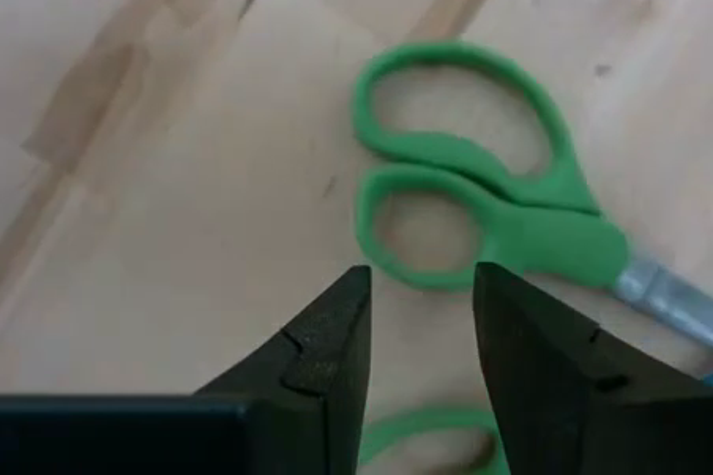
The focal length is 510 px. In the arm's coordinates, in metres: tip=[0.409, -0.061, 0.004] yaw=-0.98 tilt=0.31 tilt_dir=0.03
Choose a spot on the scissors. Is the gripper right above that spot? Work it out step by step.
Scissors: pixel (549, 235)
Where the gripper would land: (409, 270)
Gap right in the image ≈ 0.034 m
Gap up in the image ≈ 0.007 m
Image right, in the arm's axes = (cos(yaw), sin(yaw)) = (cos(-0.98), sin(-0.98)) = (0.557, -0.830)
Image up, in the arm's axes = (-sin(yaw), cos(yaw)) = (0.830, 0.557)
Move = gap right * image right + gap up * image up = 0.034 * (0.557, -0.830) + 0.007 * (0.830, 0.557) = (0.025, -0.024) m
Target = tip + move = (0.409, -0.061) + (0.025, -0.024) = (0.434, -0.085) m
Distance to move = sqrt(0.025^2 + (-0.024)^2) = 0.035 m
Lined up (within 0.02 m)? 0.035 >= 0.02, so no
